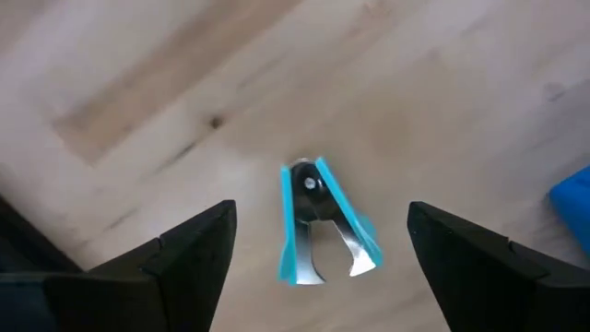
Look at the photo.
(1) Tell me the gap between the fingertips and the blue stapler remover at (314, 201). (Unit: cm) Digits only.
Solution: 2.4
